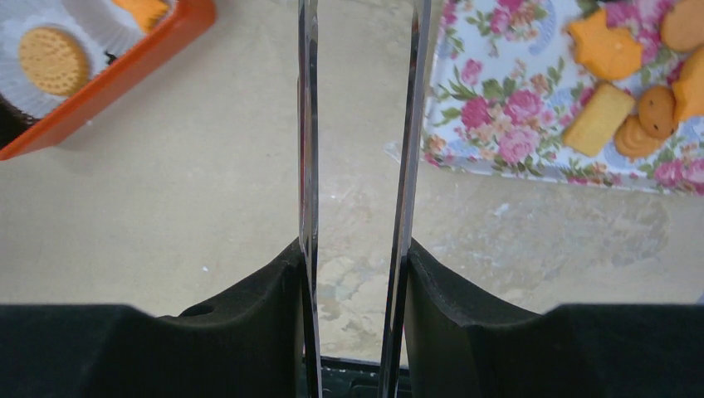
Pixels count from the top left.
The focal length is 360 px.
1. Suppose the planner mirrors the frame horizontally. Which side, right or left, holds the round orange cookie at column 637, row 145?
left
2. Trimming a strip off just one side edge, which side, right or left, would you crop to cut out the round orange cookie at column 637, row 145 but keep the yellow cookie at column 52, row 55?
right
3. With y measured downward from the top of the image, whose center has the higher y number, the round orange cookie at column 637, row 145 or the yellow cookie at column 52, row 55?
the round orange cookie
4. Compared with the right side of the image, does the left side show more or less of the yellow cookie at column 52, row 55?
more
5. Sharing only one half of the picture, right or left, which half would mostly show the floral tray at column 511, row 87?
right
